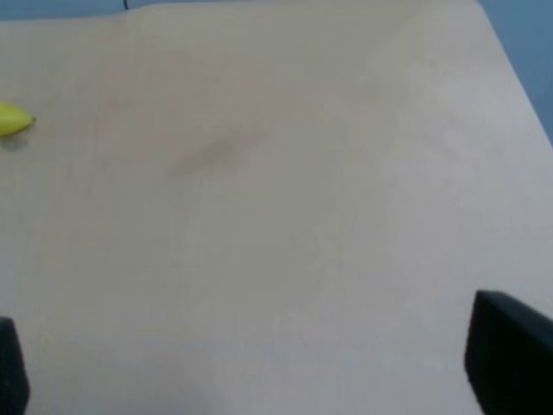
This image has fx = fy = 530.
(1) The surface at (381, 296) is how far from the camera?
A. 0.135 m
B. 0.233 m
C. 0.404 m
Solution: C.
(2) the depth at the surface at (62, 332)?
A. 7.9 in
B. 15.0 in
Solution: B.
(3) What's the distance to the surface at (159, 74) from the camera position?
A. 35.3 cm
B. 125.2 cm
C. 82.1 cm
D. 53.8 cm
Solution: D.
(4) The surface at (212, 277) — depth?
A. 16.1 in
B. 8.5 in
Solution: A.
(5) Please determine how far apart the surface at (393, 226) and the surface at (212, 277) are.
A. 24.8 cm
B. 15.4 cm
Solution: B.
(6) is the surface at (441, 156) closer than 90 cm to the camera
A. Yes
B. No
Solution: A.
